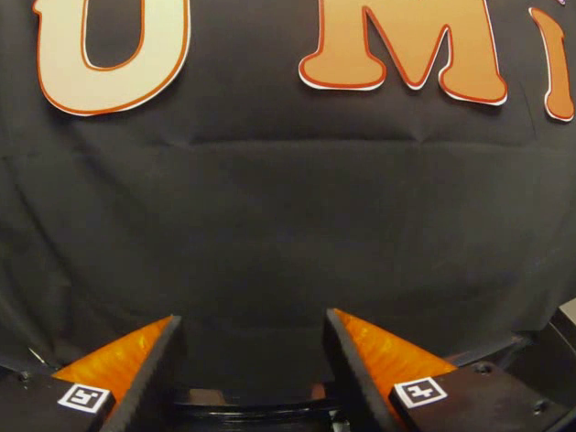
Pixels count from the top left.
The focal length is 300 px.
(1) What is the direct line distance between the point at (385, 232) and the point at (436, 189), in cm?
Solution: About 11.9 cm
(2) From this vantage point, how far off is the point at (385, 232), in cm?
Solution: About 47.5 cm
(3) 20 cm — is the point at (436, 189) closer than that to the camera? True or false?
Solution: False
